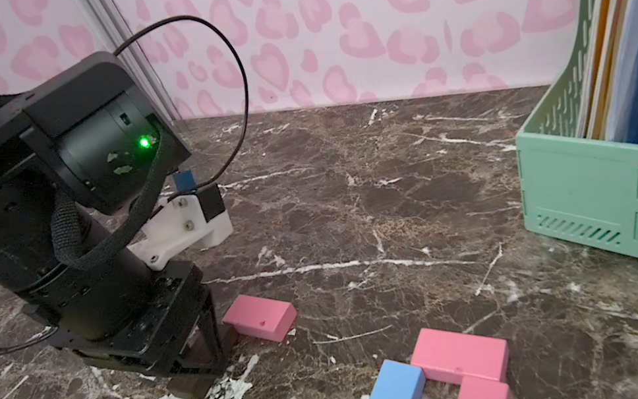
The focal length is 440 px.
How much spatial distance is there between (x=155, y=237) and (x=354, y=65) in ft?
1.424

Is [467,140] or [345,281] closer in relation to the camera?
[345,281]

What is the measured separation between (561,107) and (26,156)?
373 millimetres

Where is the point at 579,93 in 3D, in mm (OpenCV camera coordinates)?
(232, -88, 372)

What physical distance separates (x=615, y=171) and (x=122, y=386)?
0.427 meters

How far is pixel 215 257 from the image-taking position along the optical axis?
19.80 inches

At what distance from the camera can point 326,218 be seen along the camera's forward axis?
0.480 metres

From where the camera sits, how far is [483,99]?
1.763ft

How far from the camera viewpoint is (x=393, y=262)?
39.1 centimetres

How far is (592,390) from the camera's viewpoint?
9.68 inches

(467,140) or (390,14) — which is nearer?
(467,140)

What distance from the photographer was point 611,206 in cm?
28.6

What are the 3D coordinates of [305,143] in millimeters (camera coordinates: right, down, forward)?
(-15, -72, 631)

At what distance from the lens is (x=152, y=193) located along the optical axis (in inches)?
10.19

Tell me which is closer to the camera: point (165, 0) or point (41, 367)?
point (41, 367)

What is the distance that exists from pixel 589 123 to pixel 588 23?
116 millimetres

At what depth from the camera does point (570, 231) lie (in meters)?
0.323

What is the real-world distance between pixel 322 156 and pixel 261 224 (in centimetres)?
12.3

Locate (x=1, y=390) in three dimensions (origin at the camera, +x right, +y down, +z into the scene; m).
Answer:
(-0.311, 0.178, 0.475)

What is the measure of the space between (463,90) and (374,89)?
0.152 metres

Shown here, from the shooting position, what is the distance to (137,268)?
0.308 meters

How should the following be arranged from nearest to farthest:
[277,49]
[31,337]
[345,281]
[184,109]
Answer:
[345,281]
[31,337]
[277,49]
[184,109]

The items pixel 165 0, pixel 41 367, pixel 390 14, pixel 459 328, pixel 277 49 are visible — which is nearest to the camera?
pixel 459 328
